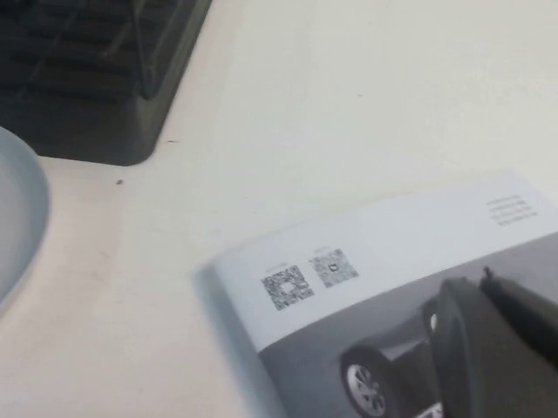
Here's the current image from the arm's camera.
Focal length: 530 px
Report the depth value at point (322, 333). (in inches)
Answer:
10 inches
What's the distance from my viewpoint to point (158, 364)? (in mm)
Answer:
252 millimetres
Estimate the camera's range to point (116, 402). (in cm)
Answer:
24 centimetres
